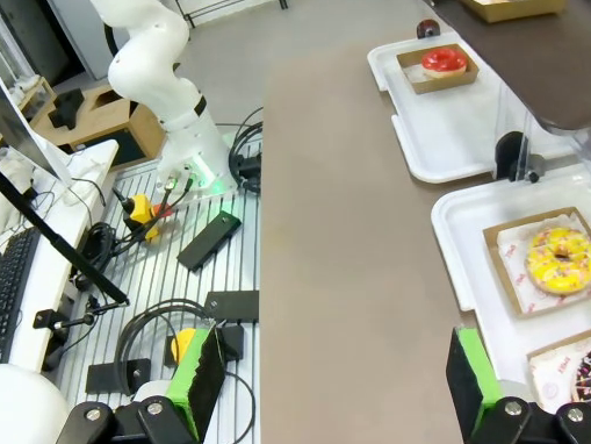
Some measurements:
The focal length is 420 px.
[request] Which is nearest the camera out of pixel (180, 223) and pixel (238, 301)?
[reply] pixel (238, 301)
[request] Give me the range from the camera to pixel (345, 385). (in inches)
[reply] 18.2 inches
[request] Which sits closer to the camera, pixel (193, 8) or pixel (70, 173), in this frame?
[reply] pixel (70, 173)
[request] What depth does the camera see pixel (579, 381) at, in inches?
[reply] 13.2 inches
[request] Estimate the camera's range to pixel (42, 57). (in inches)
[reply] 142.8 inches
